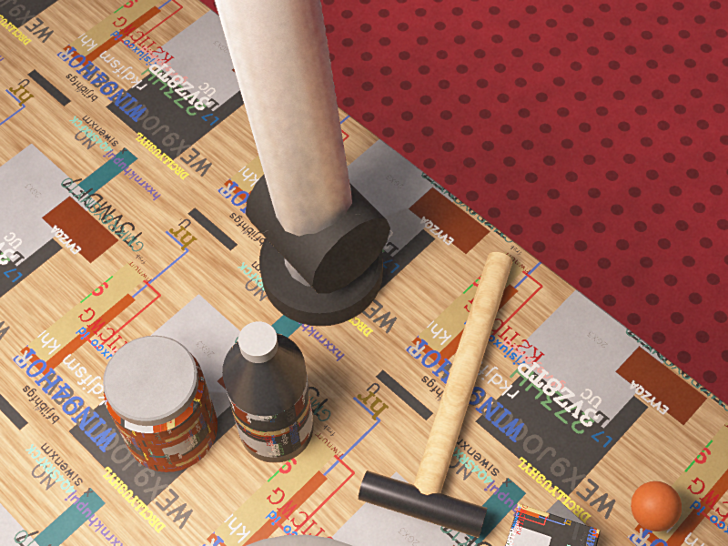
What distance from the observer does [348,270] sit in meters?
1.050

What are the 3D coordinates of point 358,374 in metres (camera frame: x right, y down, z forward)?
(-0.006, 0.096, 1.084)

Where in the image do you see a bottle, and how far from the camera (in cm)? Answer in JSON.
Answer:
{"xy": [268, 393], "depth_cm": 92.5}

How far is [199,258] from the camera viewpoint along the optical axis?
114.9 centimetres

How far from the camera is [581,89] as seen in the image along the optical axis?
224.0 cm

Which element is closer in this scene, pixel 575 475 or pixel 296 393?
pixel 296 393

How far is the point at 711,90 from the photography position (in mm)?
2234

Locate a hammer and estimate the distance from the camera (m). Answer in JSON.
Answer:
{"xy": [448, 422], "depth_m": 1.032}

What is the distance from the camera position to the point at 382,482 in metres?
1.004

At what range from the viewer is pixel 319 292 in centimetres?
104.2

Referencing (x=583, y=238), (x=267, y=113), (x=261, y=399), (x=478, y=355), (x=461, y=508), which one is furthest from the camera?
(x=583, y=238)

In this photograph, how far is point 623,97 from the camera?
7.310 ft

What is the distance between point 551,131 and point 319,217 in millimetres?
1292

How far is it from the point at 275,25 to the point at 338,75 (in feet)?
5.013

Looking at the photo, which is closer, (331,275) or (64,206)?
(331,275)

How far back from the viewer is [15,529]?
3.330 ft

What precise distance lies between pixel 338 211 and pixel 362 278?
0.403ft

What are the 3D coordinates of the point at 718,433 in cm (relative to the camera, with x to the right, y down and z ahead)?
(32.3, 14.6, 105.0)

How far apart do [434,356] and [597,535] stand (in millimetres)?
379
